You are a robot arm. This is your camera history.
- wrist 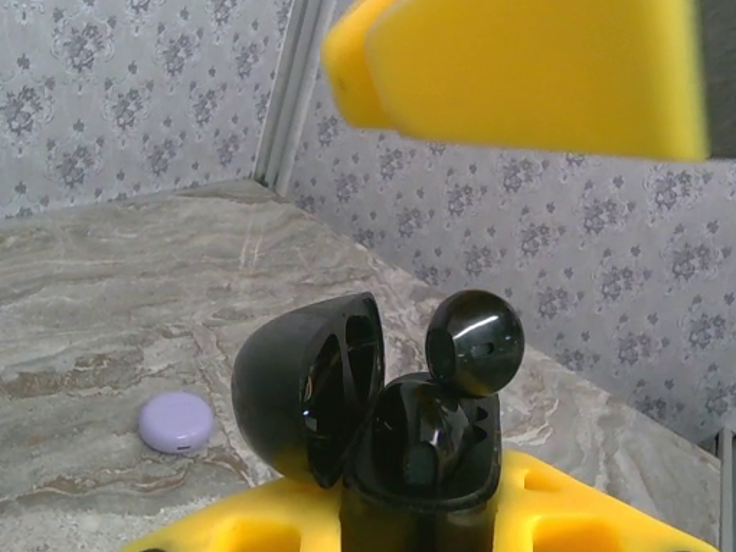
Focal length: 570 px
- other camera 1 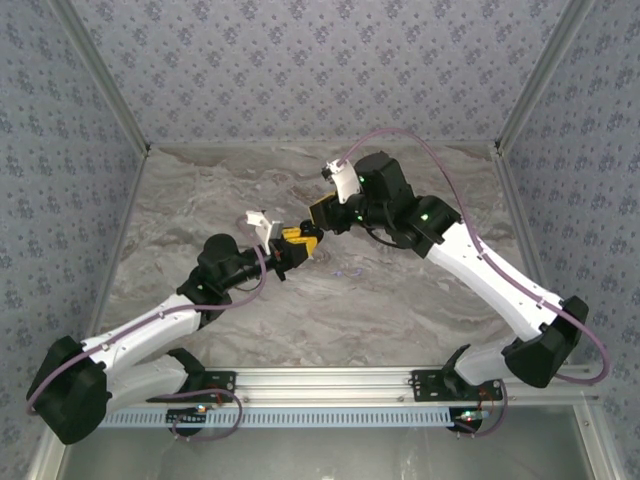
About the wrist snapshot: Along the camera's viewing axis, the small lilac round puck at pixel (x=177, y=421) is 39.2 cm out.
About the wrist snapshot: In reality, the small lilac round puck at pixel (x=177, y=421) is 5.0 cm wide.
